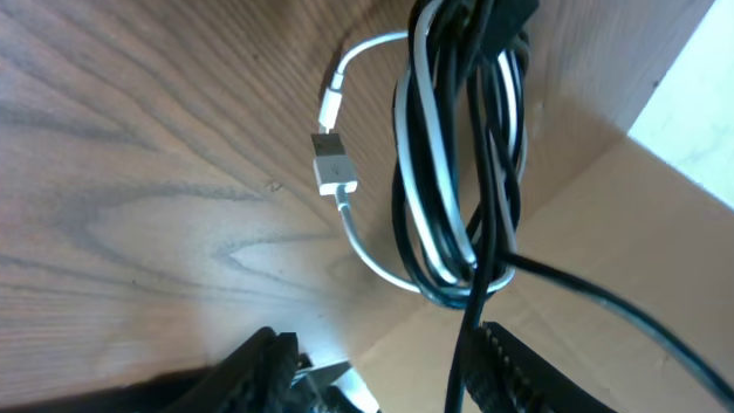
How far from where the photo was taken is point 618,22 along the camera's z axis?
1.105 feet

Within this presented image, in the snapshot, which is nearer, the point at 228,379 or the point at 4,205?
the point at 228,379

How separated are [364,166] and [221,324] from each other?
0.644ft

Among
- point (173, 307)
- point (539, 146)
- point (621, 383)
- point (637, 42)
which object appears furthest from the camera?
point (621, 383)

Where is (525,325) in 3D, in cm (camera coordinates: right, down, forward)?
(33.4, 25.3, 79.6)

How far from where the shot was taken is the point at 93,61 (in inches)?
4.79

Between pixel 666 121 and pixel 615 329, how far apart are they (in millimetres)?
410

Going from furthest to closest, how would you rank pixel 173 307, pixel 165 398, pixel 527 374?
pixel 165 398, pixel 173 307, pixel 527 374

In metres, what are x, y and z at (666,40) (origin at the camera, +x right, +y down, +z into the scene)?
(0.369, -0.205, 0.460)

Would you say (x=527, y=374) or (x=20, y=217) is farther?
(x=20, y=217)

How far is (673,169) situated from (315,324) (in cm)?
78.8

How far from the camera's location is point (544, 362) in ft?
0.224

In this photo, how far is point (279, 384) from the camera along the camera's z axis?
8.9 centimetres

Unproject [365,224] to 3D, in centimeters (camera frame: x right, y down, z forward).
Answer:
(-0.1, 1.6, 35.2)

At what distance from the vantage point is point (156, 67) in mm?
134

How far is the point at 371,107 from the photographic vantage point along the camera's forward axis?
0.224 m

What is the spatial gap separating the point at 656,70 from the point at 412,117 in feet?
2.065

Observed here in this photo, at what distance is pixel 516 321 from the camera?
80.3 centimetres

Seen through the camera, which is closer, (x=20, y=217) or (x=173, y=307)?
(x=20, y=217)

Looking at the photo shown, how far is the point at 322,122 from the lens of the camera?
203 millimetres

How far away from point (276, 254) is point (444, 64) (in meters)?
0.215

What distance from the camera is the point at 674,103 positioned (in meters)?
0.650

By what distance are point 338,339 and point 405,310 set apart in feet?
0.625
